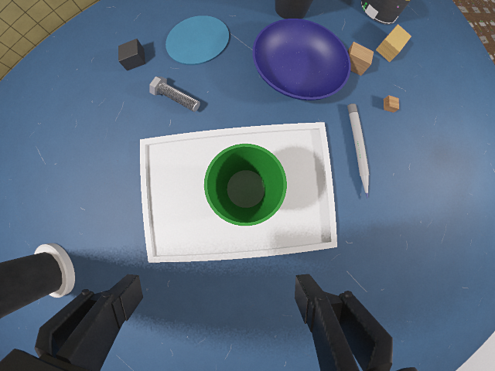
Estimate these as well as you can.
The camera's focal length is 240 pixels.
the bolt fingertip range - 26cm.
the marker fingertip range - 26cm.
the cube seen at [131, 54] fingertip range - 33cm.
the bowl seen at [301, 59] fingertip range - 32cm.
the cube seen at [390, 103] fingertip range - 33cm.
